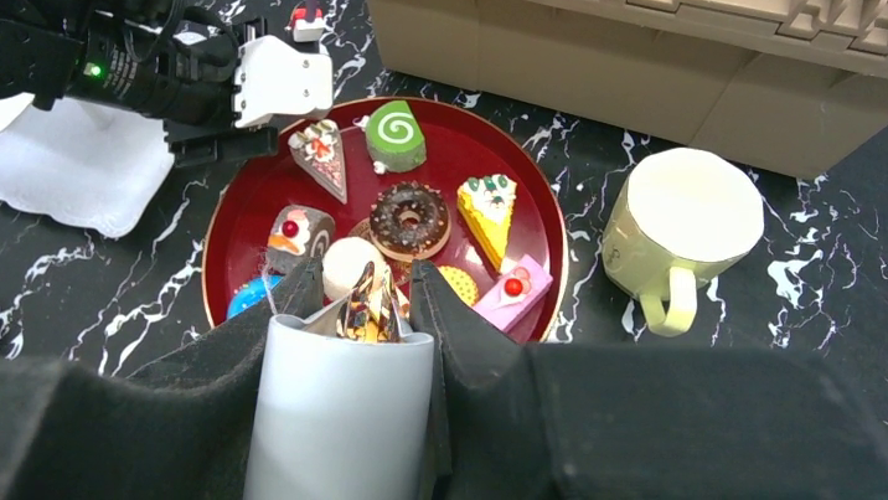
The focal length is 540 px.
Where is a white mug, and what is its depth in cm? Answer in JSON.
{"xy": [686, 226], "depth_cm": 33.6}
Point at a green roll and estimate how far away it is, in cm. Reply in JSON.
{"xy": [393, 130], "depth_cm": 47.0}
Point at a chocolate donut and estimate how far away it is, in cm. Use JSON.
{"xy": [408, 215], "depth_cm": 45.0}
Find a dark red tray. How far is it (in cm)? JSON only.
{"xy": [474, 149], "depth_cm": 49.4}
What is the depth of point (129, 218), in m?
0.49
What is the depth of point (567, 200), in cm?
47.7
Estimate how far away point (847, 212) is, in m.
0.45
